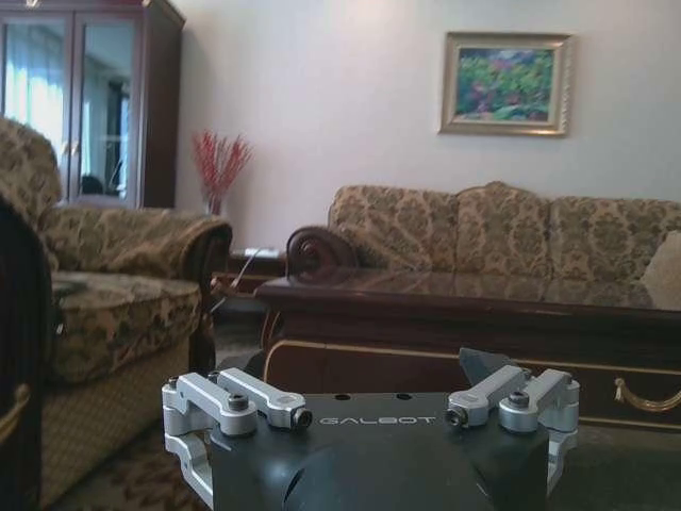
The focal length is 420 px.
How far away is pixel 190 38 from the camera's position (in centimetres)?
276.0

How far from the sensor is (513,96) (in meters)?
2.559

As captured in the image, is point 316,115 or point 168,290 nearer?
point 168,290

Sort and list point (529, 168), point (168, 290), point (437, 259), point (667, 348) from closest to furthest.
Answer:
point (667, 348), point (168, 290), point (437, 259), point (529, 168)

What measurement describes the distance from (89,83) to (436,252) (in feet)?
7.435

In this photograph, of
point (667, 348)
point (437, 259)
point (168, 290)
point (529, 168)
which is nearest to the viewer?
point (667, 348)

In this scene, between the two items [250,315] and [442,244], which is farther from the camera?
[250,315]

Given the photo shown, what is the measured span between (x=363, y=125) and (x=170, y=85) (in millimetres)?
1253

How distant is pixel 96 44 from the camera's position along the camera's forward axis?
2.438 metres

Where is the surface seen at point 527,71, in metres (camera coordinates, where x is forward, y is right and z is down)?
(2.542, 1.142, -1.161)

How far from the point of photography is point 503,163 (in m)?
2.589

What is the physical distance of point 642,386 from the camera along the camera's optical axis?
0.663 meters

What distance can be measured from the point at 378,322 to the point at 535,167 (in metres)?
2.295

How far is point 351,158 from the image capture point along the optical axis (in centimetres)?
268.1

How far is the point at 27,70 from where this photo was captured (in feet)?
8.218

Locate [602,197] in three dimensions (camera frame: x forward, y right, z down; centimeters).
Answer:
(252.7, 159.7, -38.7)

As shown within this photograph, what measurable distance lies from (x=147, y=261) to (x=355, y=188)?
142.3 cm

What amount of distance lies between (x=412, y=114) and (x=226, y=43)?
1316 millimetres

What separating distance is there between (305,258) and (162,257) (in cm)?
70.4

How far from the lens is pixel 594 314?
642 millimetres

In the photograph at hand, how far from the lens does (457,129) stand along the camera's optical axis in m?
2.606

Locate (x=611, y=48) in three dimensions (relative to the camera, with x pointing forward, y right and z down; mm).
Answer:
(2500, 1635, -1285)

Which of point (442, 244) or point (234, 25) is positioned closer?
point (442, 244)
